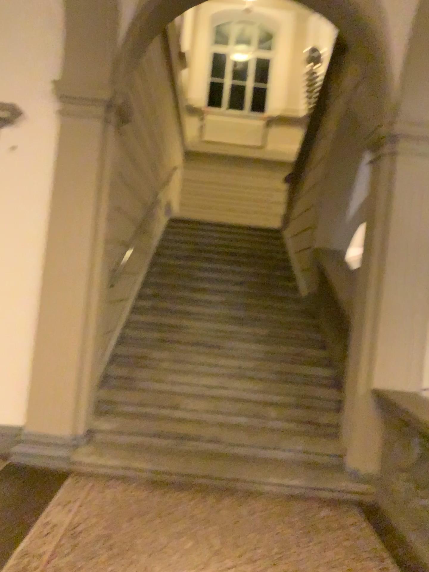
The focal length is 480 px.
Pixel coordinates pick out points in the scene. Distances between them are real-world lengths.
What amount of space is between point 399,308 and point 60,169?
2.92 metres

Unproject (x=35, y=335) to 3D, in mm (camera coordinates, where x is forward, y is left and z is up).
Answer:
(3766, 1396, -435)

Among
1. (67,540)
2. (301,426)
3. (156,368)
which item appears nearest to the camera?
(67,540)

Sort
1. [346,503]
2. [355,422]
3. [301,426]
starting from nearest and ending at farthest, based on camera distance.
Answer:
[346,503], [355,422], [301,426]

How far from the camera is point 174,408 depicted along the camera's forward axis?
4.38 metres

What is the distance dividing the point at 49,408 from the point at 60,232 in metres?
1.39

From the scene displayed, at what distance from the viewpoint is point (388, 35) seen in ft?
12.3

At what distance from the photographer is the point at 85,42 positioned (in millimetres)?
3734

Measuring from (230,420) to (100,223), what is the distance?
2.05 metres

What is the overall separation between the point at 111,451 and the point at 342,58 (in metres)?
3.95

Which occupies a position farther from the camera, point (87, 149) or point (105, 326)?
point (105, 326)

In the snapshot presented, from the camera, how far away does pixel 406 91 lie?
12.6 feet

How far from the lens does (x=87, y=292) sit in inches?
152

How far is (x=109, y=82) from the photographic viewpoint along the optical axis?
3809 mm

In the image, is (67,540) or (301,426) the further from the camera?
(301,426)

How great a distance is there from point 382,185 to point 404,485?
2.24 m

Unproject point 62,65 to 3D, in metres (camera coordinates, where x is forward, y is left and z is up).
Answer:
(3.78, 1.19, 1.69)

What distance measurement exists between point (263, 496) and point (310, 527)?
46cm

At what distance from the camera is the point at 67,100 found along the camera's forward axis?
12.4 feet

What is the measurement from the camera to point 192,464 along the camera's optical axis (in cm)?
377

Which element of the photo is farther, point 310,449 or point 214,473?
point 310,449

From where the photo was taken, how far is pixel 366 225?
3.98 meters

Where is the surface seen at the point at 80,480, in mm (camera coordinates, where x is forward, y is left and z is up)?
(3543, 983, -1481)
